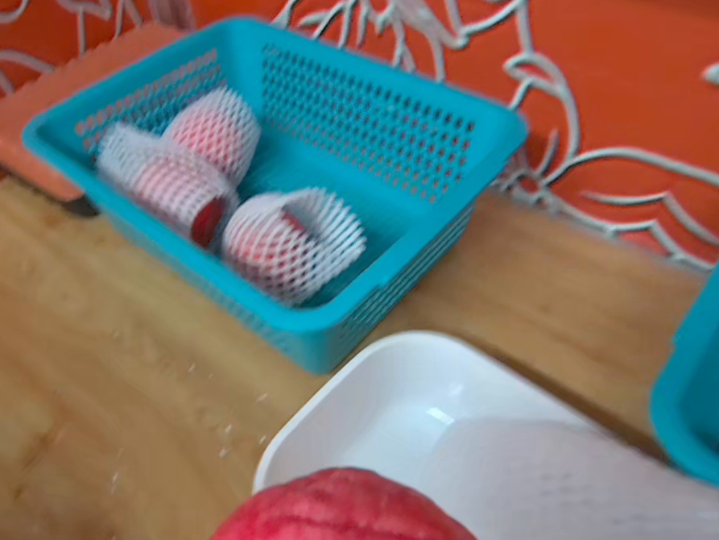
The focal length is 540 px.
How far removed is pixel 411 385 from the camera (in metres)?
0.37

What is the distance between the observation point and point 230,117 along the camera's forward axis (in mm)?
523

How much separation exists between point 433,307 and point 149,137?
0.934 feet

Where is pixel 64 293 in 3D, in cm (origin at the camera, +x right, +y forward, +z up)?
(-26.8, 48.0, -2.1)

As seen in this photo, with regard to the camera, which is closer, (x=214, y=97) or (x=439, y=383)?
(x=439, y=383)

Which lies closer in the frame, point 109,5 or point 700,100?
point 700,100

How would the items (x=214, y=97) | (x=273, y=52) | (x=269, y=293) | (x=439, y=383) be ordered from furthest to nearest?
(x=273, y=52), (x=214, y=97), (x=269, y=293), (x=439, y=383)

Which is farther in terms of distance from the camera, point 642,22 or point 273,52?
point 273,52

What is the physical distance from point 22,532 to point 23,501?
0.068 feet

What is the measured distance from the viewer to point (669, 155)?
468mm

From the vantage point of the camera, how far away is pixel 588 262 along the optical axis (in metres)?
0.48

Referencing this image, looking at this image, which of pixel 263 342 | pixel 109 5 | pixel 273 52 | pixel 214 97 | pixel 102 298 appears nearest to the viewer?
pixel 263 342

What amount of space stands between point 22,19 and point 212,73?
23.8 cm

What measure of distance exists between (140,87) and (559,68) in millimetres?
383

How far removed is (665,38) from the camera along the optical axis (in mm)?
431

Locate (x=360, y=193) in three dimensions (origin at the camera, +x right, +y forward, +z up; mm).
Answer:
(-1, 555, 68)

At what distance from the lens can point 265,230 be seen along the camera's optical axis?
15.42 inches

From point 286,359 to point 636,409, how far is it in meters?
0.26

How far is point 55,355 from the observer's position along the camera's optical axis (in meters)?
0.43

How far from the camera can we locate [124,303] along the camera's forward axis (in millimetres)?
471

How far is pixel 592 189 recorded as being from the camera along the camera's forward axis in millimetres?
523

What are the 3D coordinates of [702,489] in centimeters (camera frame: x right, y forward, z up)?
(15.4, 24.1, -9.3)

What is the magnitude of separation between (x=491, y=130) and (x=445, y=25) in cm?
13.9
